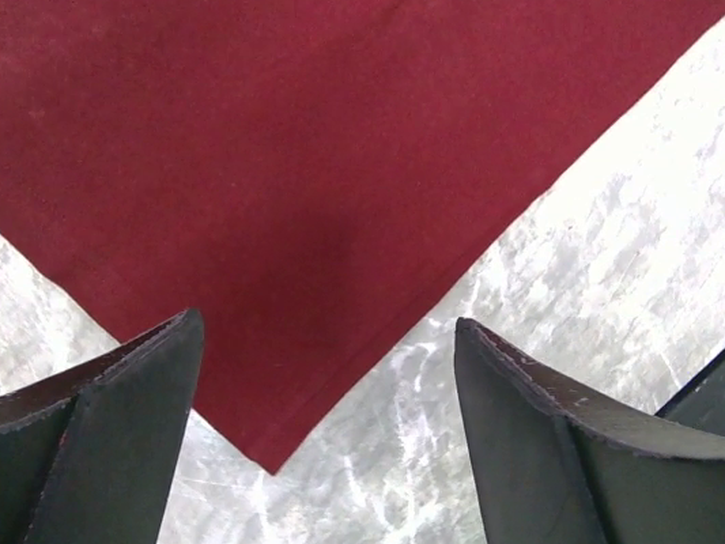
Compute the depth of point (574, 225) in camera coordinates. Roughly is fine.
About 27 cm
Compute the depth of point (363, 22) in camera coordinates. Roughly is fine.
About 23 cm
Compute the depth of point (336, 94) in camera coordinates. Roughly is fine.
About 23 cm
